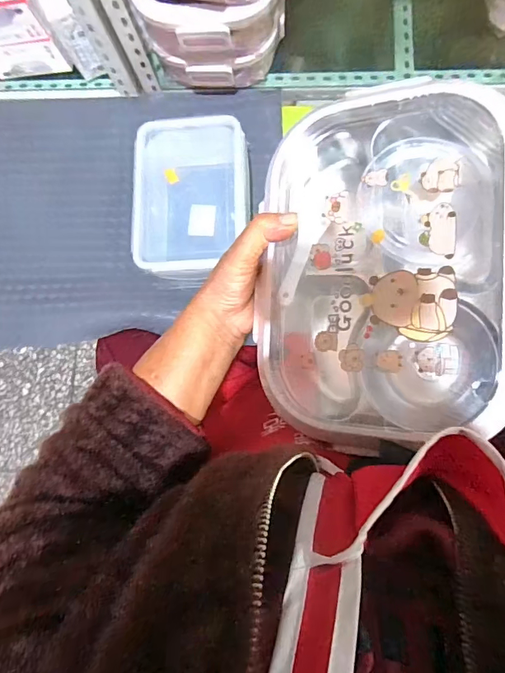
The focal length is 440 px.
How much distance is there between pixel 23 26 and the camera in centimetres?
62.2

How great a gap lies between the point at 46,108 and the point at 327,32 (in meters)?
0.592

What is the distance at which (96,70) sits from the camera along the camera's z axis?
674mm

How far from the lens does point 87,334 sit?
64.1 centimetres

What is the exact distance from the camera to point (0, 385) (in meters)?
1.145

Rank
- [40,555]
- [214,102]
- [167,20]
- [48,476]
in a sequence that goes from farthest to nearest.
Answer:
[214,102] > [167,20] > [48,476] > [40,555]

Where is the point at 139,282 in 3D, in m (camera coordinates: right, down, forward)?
(-0.167, -0.082, 0.659)

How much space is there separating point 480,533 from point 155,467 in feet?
0.751

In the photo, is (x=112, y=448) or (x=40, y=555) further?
(x=112, y=448)

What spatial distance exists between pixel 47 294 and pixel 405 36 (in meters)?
0.678

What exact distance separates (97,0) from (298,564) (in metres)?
0.650

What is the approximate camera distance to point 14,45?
2.145ft

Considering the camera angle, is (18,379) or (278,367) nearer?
(278,367)

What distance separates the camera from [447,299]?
0.928ft

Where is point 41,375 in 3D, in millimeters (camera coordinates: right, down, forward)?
(-529, 96, 1136)

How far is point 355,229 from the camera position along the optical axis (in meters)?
0.313

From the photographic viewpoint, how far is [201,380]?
0.371 meters

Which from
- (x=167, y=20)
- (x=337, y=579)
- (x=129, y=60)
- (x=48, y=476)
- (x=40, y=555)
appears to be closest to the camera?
(x=337, y=579)

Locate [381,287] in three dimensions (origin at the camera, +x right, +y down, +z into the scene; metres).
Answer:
(0.091, -0.035, 0.303)

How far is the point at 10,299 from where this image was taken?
666mm

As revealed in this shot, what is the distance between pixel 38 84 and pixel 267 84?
373 mm

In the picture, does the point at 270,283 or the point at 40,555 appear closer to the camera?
the point at 40,555
